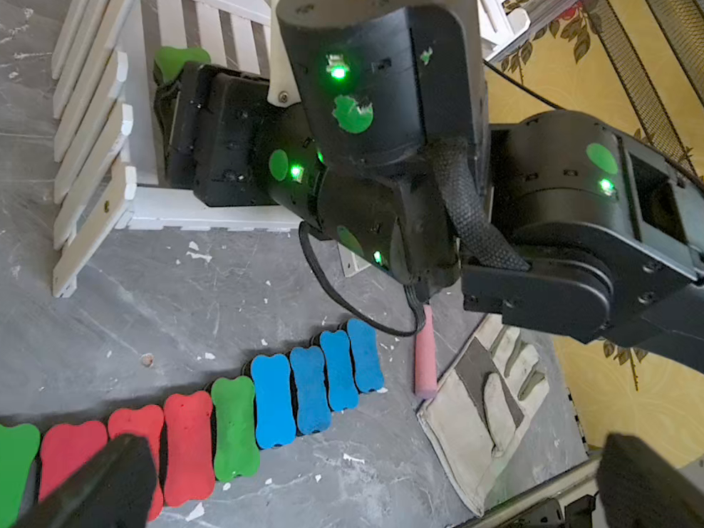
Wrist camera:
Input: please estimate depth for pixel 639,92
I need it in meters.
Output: Around 0.717 meters.
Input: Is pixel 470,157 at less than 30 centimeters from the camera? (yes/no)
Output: Yes.
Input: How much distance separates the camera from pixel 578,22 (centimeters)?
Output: Around 83.6 centimeters.
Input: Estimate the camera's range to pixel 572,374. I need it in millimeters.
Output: Around 853 millimeters.
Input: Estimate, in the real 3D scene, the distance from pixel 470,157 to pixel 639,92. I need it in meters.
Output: Around 0.716 meters.
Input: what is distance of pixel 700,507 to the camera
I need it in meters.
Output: Around 0.076 meters.
